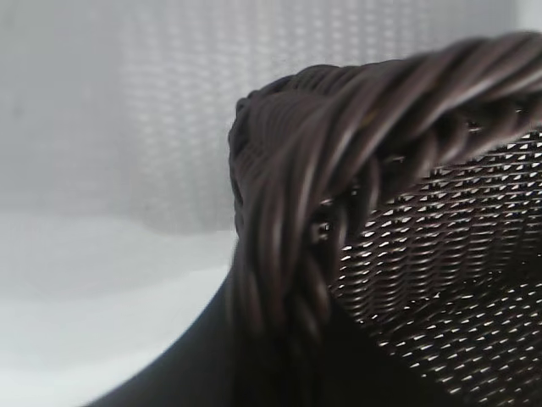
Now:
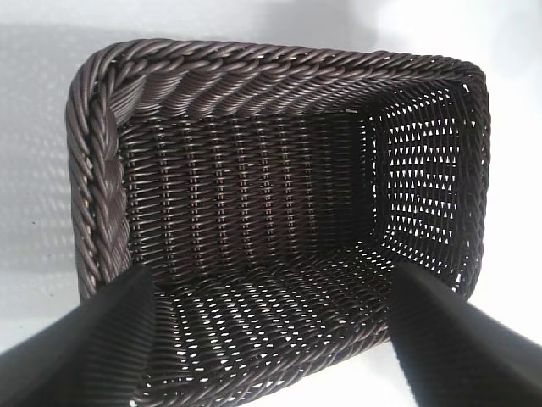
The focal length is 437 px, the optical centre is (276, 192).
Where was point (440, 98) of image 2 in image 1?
out of view
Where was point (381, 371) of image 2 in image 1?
hidden
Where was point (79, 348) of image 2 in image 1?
on the gripper
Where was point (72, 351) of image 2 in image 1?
on the gripper
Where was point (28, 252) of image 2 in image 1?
[129, 244]
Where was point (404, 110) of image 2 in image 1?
out of view
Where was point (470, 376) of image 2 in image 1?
on the gripper
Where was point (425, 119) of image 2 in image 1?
out of view
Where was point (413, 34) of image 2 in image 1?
out of view
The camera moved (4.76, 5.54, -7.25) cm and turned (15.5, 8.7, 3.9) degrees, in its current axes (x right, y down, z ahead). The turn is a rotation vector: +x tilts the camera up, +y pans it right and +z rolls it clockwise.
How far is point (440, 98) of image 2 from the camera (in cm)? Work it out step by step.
Same point in image 1: out of view, so can't triangulate
Depth by eye ≈ 31.3 cm
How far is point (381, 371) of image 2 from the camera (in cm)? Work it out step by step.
Same point in image 1: hidden, so can't triangulate
Depth by eye ≈ 46.2 cm
